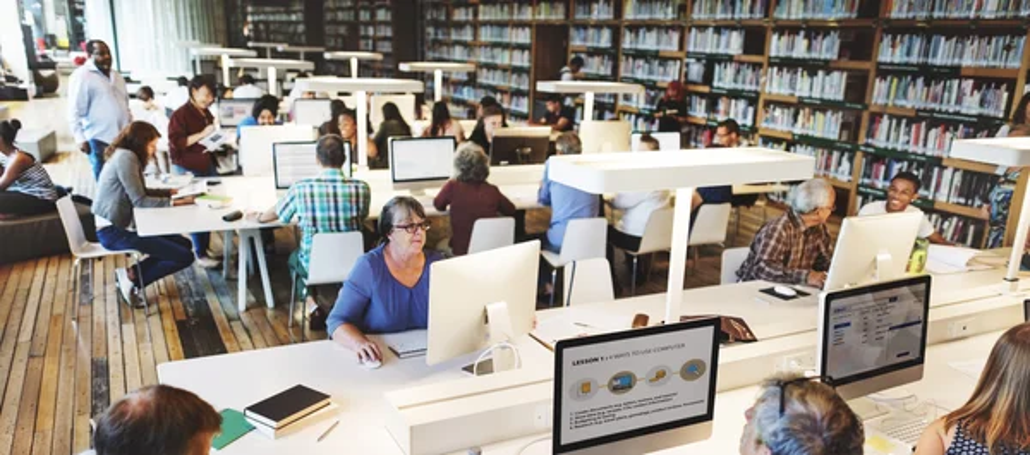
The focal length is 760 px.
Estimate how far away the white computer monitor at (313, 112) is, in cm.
692.6
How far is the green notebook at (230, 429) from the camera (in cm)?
196.4
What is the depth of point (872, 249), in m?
2.70
